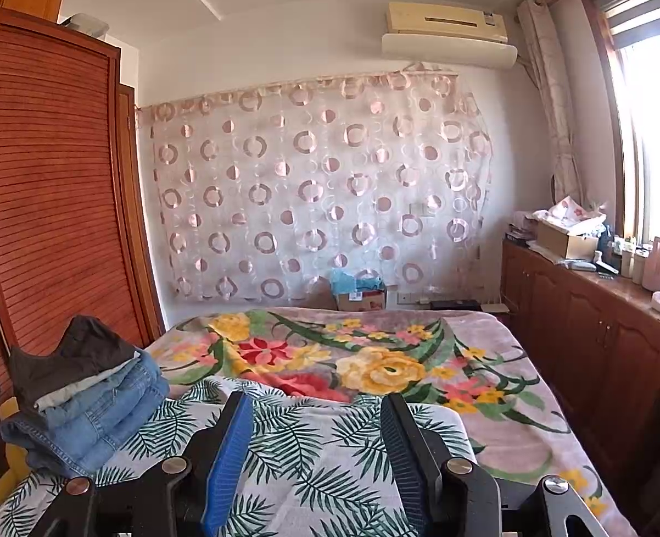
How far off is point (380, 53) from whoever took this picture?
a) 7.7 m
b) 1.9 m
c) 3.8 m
b)
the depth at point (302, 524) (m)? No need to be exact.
0.3 m.
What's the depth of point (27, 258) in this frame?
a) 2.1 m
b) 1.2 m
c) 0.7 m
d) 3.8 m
c)
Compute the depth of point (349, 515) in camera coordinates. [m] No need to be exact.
0.3 m.
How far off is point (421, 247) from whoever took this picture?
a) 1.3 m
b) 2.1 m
b)
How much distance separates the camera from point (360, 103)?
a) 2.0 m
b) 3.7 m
a)
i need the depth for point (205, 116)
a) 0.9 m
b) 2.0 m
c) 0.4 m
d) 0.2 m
b)
